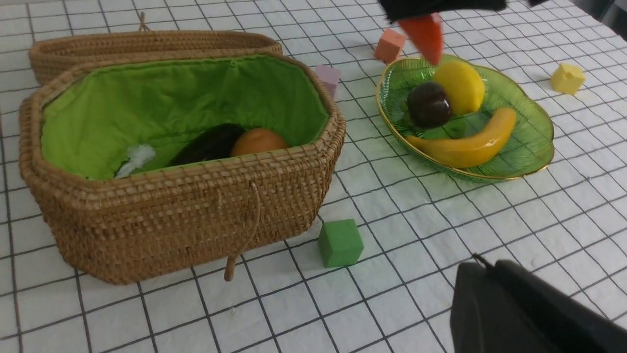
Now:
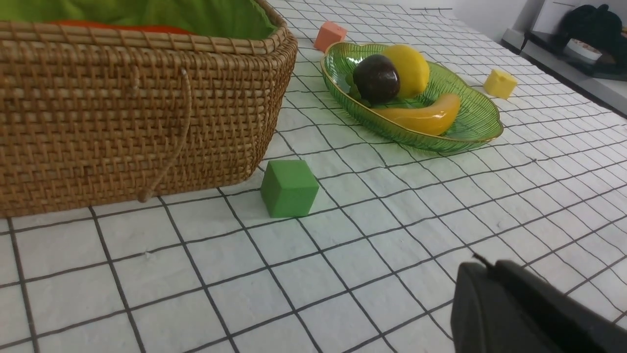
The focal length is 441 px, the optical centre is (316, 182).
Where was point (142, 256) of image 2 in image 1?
[230, 310]
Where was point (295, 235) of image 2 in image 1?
[344, 284]
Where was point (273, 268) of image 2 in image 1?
[325, 318]
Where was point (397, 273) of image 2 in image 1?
[428, 320]
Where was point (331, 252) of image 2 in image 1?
[373, 300]
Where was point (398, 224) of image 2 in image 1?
[436, 268]
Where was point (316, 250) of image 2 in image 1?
[361, 298]
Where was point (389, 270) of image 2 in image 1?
[421, 317]
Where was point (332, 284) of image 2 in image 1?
[372, 331]
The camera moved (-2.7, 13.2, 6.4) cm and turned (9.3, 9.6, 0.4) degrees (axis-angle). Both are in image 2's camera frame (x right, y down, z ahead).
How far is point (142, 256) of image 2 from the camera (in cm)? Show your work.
In image 1: (230, 310)
Lens distortion: small
Corrected for the turn = (230, 310) rotated by (-9.3, -9.6, -0.4) degrees = (142, 402)
Parallax in y = 402 - 256 = 146 px
Pixels from centre = 402 - 182 = 220 px
Depth = (focal length * move down - pixels from centre * move ahead) / parallax = (441 * 13.2 - 220 * 6.4) / 146 = (5821.2 - 1408) / 146 = 4413.2 / 146 = 30.2 cm
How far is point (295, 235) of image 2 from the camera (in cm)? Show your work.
In image 1: (344, 284)
Lens distortion: small
Corrected for the turn = (344, 284) rotated by (-9.3, -9.6, -0.4) degrees = (270, 364)
Parallax in y = 364 - 235 = 129 px
Pixels from centre = 364 - 182 = 182 px
Depth = (focal length * move down - pixels from centre * move ahead) / parallax = (441 * 13.2 - 182 * 6.4) / 129 = (5821.2 - 1164.8) / 129 = 4656.4 / 129 = 36.1 cm
